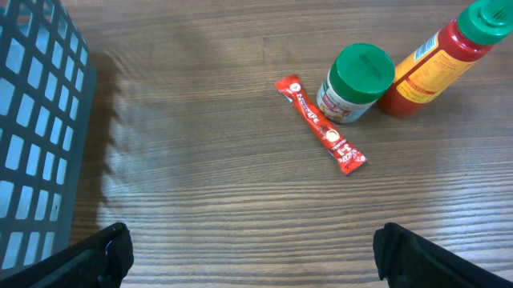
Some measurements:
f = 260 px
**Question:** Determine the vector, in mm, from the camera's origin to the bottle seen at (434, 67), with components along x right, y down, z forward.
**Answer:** (188, -82, 273)

